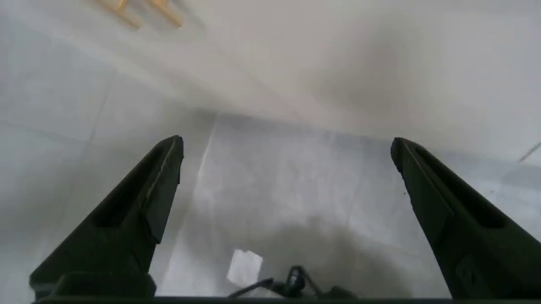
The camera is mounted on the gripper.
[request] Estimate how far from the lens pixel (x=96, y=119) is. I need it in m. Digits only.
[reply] 0.695
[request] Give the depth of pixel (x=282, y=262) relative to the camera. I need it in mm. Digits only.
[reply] 786
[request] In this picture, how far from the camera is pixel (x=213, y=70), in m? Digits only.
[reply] 0.427
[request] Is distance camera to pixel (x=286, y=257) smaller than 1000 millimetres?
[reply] yes
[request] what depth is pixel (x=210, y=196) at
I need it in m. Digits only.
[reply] 0.992
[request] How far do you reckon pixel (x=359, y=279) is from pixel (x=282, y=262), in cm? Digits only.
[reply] 21.4
